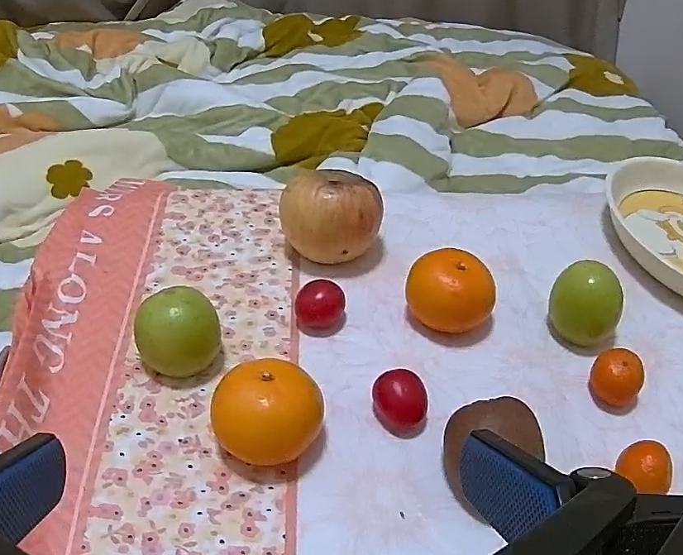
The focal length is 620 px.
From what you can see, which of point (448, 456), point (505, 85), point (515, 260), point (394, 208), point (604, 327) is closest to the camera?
point (448, 456)

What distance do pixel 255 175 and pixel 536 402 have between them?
589mm

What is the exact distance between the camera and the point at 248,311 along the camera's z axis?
404 mm

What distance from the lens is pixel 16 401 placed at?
0.302 meters

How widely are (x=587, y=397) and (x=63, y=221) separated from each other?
40.3 cm

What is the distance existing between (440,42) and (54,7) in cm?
90.5

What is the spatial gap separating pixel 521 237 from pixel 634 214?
0.128 meters

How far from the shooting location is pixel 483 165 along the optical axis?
93.9 centimetres

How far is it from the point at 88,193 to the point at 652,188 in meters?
0.520

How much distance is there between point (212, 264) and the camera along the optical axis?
0.438 metres

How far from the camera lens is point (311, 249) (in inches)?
16.55

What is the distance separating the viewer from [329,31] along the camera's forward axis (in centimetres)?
131.5

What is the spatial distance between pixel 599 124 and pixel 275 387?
94.2 cm

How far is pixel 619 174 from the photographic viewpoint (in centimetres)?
51.4

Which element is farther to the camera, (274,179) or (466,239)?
(274,179)

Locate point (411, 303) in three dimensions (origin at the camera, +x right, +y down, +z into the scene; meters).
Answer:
(0.044, 0.016, 0.389)

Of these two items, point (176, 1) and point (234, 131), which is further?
point (176, 1)

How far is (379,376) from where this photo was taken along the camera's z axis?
1.135ft

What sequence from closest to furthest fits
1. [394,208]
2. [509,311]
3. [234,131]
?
1. [509,311]
2. [394,208]
3. [234,131]

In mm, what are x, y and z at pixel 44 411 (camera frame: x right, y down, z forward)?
(-172, 78, 324)

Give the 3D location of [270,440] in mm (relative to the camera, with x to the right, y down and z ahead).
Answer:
(-34, 80, 295)

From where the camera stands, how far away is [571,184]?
0.831 metres

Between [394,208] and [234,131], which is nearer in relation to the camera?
[394,208]
